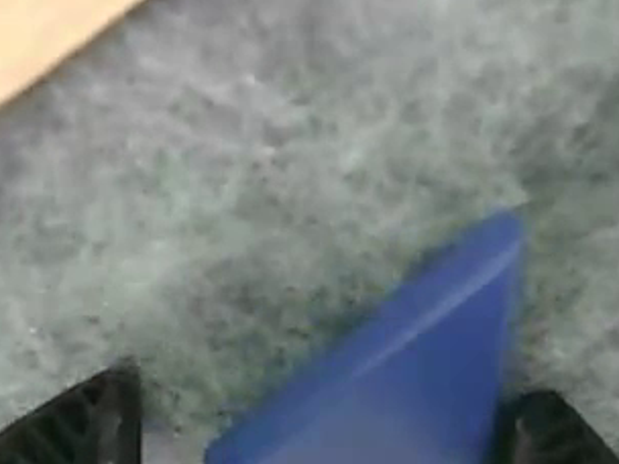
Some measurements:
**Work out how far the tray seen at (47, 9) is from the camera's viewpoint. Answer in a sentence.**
Looking through the camera, the tray seen at (47, 9) is about 8.4 centimetres away.

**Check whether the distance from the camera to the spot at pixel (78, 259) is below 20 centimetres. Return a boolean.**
True

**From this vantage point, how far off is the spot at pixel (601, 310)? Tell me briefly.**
The spot at pixel (601, 310) sits 11.5 centimetres from the camera.

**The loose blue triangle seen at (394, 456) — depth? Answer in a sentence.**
The loose blue triangle seen at (394, 456) is at a depth of 11.3 centimetres.

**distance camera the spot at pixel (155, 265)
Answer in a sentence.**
From the viewpoint of this photo, the spot at pixel (155, 265) is 10.8 centimetres away.

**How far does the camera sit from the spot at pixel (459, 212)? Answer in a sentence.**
The spot at pixel (459, 212) appears at a camera distance of 10.8 centimetres.

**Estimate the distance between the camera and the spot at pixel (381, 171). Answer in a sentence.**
Along the camera's viewing axis, the spot at pixel (381, 171) is 10.5 centimetres out.

